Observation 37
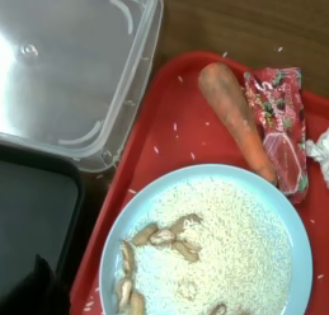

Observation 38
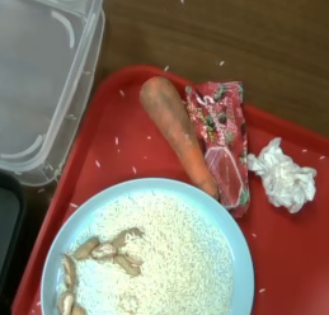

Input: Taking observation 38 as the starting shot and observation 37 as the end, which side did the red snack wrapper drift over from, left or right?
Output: Left
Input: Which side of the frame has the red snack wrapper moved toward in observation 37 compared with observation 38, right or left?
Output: Right
